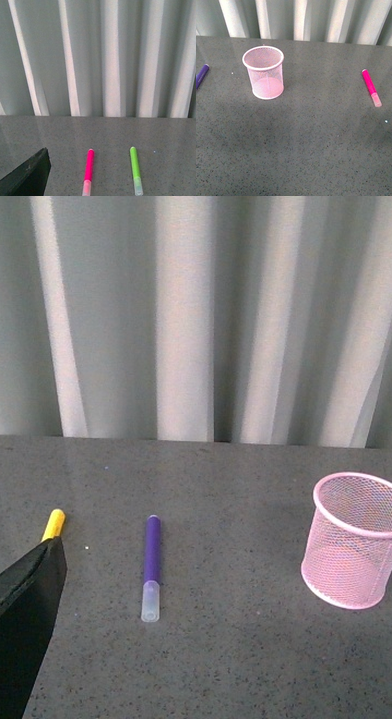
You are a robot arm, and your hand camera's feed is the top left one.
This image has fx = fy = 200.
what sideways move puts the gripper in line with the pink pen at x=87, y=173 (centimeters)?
Roughly 6.1 centimetres left for the pink pen at x=87, y=173.

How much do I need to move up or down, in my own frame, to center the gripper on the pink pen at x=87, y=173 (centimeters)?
Roughly 26.7 centimetres down.

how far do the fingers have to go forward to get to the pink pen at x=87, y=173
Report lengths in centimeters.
23.1 centimetres.

